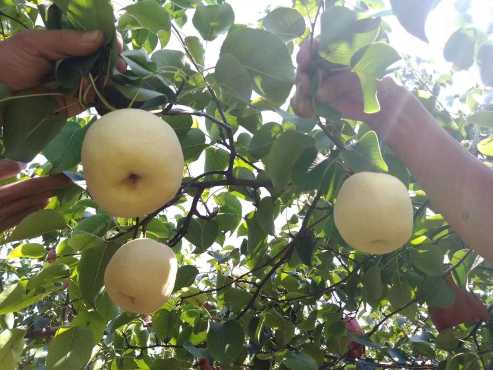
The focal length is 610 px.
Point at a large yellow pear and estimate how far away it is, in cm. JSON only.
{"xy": [131, 163], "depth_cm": 50.5}
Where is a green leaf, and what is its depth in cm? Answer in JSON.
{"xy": [262, 61], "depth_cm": 58.8}
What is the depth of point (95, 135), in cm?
50.6
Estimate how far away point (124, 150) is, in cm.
49.9
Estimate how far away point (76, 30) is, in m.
0.534
